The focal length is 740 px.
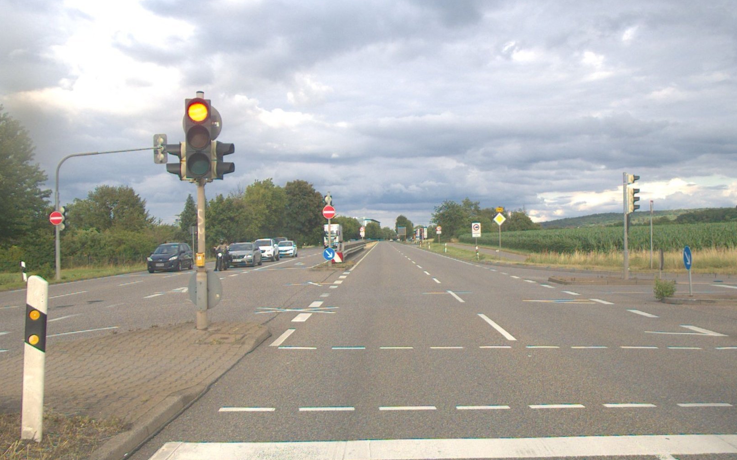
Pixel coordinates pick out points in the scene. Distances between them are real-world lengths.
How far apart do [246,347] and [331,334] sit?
198 cm

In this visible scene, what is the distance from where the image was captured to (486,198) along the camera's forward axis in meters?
46.5

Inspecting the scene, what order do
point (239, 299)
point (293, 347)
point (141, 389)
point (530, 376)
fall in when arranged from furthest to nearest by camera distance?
point (239, 299) → point (293, 347) → point (530, 376) → point (141, 389)

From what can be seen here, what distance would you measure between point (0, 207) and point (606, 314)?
33121 mm

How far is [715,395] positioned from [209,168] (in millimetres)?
7388

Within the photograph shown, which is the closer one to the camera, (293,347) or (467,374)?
(467,374)

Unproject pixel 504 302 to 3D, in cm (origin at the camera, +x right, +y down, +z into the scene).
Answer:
(338, 171, 1813)

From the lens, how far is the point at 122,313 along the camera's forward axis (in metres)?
16.3

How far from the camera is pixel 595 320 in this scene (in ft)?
46.2

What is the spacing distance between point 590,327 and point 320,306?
6573 millimetres

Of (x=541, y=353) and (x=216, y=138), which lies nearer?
(x=541, y=353)

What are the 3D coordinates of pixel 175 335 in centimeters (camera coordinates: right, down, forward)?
(-280, 146, 1076)

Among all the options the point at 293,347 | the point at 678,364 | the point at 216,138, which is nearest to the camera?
the point at 678,364

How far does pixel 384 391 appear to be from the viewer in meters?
7.47

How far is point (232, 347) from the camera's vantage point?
10.1 meters

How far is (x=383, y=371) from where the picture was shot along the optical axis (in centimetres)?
848

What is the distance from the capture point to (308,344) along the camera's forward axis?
10745mm

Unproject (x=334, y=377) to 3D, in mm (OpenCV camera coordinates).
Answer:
(-377, 1569, 8173)

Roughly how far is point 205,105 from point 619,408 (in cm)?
727

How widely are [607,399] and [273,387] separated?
334cm

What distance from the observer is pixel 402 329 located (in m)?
12.6

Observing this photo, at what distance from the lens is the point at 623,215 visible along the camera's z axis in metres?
26.0

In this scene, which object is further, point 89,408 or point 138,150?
point 138,150
